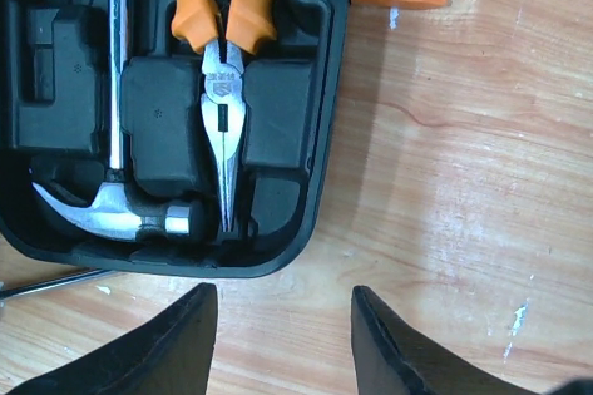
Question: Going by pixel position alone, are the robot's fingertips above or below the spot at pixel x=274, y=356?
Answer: Above.

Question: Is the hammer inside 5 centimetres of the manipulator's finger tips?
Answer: Nope.

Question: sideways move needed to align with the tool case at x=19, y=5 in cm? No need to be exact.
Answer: Left by 11 centimetres.

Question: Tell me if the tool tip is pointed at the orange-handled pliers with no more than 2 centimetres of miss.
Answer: Nope.

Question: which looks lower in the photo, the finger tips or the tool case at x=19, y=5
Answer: The finger tips.

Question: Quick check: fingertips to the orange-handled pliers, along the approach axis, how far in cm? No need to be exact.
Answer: 9 centimetres.

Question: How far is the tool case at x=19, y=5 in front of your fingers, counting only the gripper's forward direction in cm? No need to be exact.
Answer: 12 centimetres.

